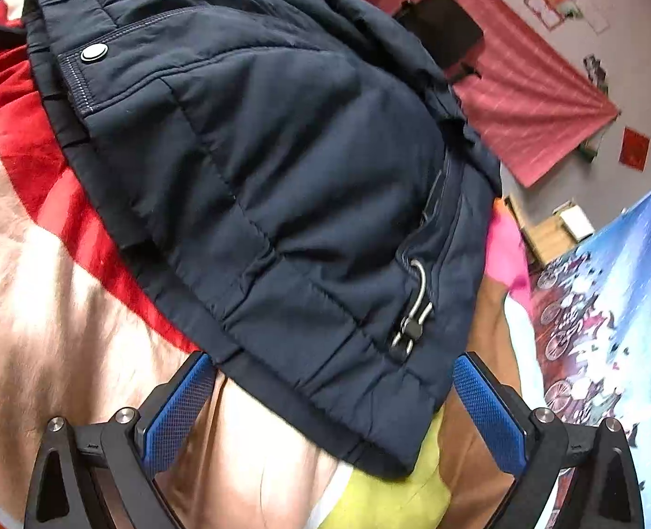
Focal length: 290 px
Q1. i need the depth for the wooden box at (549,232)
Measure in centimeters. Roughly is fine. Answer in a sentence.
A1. Seen from the camera, the wooden box at (549,232) lies at a depth of 117 centimeters.

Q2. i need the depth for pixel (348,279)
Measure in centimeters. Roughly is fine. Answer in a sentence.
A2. Seen from the camera, pixel (348,279) lies at a depth of 12 centimeters.

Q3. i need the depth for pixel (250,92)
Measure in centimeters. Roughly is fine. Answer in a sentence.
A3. Seen from the camera, pixel (250,92) lies at a depth of 11 centimeters.

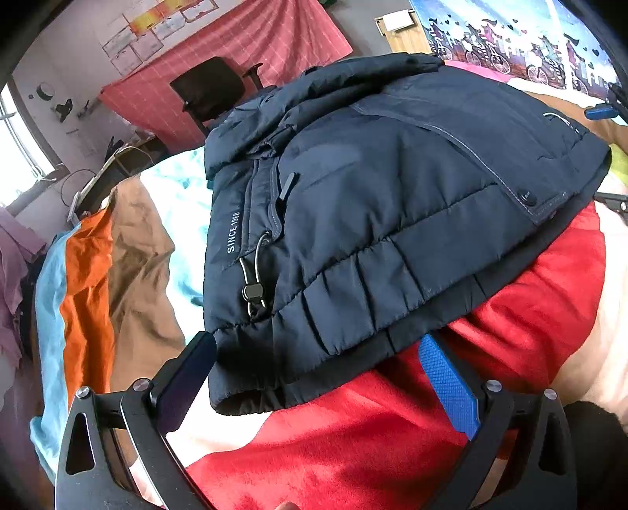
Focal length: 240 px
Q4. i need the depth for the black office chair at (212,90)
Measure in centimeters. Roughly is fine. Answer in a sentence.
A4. Seen from the camera, the black office chair at (212,90) lies at a depth of 126 centimeters.

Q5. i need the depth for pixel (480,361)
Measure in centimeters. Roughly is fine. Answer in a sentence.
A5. Seen from the camera, pixel (480,361) lies at a depth of 8 centimeters.

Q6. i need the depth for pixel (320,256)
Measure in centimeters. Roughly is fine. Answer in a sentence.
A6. Seen from the camera, pixel (320,256) lies at a depth of 11 centimeters.

